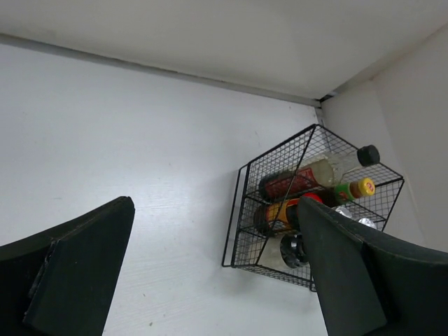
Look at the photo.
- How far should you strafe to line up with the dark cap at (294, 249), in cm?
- right: 11.9cm
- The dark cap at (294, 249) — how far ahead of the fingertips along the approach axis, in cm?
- approximately 10.3cm
